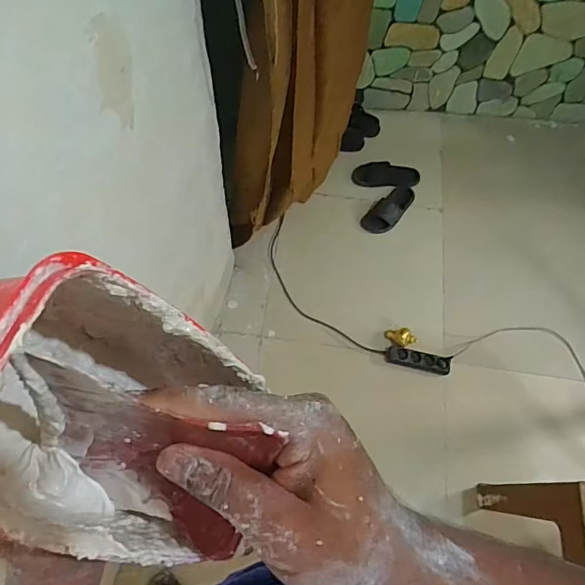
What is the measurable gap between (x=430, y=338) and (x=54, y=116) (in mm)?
1371

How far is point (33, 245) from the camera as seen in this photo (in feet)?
1.876

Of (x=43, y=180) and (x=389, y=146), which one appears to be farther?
(x=389, y=146)

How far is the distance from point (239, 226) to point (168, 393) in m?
1.289

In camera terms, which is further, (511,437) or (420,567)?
(511,437)

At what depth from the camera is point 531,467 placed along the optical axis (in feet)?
5.101

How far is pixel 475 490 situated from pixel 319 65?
4.031 feet

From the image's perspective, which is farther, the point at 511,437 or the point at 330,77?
the point at 511,437

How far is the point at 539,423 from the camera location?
1.547 metres

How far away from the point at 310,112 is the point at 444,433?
1067 millimetres

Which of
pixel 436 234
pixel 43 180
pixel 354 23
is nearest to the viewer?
pixel 43 180

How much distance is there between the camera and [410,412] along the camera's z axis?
1528 millimetres

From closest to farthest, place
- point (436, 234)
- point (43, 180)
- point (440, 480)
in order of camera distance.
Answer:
point (43, 180), point (440, 480), point (436, 234)

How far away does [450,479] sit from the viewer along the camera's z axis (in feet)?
4.982

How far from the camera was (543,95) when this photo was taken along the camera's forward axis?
177.8cm

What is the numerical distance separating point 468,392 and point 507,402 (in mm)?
128

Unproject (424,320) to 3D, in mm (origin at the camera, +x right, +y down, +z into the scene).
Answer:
(459, 98, 1666)

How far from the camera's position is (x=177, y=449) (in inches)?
8.25

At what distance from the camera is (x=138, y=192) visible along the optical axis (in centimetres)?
78.4

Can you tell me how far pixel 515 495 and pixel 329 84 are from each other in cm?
116.1

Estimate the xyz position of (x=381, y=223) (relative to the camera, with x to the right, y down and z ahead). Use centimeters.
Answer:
(32.8, -25.5, 175.5)

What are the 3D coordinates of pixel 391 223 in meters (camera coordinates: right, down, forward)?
(0.359, -0.251, 1.731)

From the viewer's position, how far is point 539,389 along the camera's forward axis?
1.533 meters
